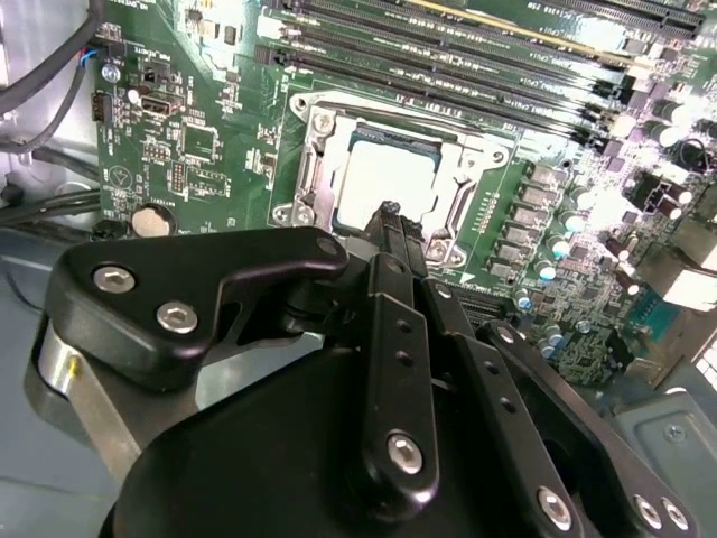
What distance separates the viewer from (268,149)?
21.3 centimetres

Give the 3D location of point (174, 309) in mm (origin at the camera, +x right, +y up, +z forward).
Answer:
(-30, -7, 72)

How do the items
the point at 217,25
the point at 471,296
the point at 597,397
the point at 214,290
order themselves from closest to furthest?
the point at 214,290 → the point at 217,25 → the point at 471,296 → the point at 597,397

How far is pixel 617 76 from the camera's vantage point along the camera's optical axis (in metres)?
0.18

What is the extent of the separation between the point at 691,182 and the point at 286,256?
20.5cm

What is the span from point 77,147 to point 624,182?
0.917 feet

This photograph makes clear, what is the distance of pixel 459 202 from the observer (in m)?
0.21

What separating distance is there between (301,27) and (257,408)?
0.544 feet

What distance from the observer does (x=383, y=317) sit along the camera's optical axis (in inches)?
3.55

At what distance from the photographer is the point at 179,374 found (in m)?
0.07

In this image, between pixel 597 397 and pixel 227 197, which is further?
pixel 597 397

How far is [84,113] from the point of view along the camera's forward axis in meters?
0.23

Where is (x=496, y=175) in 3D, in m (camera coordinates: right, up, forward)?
(0.067, 0.043, 0.211)

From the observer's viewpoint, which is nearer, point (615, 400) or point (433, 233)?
point (433, 233)

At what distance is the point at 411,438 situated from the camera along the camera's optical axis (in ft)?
0.21

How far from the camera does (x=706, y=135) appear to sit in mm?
194

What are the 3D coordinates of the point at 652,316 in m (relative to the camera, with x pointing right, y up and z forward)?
(0.157, -0.026, 0.233)

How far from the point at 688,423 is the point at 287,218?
8.16 inches

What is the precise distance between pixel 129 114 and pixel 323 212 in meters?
0.10

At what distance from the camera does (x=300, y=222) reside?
0.23 meters

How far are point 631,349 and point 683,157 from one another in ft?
0.33

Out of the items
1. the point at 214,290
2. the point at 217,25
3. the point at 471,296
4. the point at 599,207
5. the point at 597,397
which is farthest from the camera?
the point at 597,397

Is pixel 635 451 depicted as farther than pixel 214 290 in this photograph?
Yes
